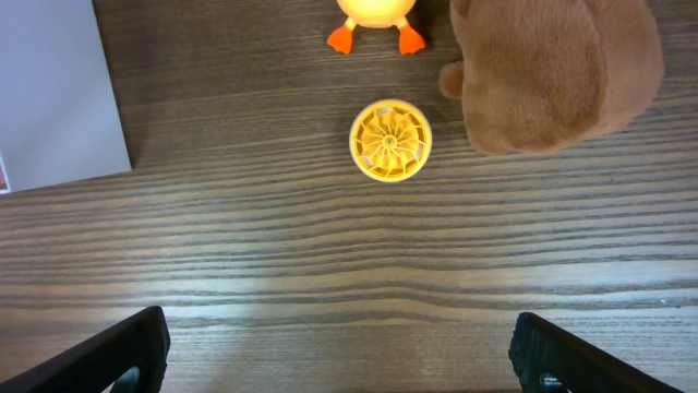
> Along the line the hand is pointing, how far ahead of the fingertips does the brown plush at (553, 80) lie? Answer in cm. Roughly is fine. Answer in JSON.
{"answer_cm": 9}
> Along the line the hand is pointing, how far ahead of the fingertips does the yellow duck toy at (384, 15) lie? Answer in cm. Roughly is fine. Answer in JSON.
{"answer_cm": 15}
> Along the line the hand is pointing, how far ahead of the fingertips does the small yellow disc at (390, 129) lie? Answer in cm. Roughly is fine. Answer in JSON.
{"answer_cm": 15}
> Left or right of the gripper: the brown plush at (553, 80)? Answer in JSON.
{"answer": "right"}
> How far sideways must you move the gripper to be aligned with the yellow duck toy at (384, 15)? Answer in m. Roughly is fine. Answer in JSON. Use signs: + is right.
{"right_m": 0.02}
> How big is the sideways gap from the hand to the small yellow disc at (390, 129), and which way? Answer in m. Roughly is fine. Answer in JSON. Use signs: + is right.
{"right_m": 0.03}
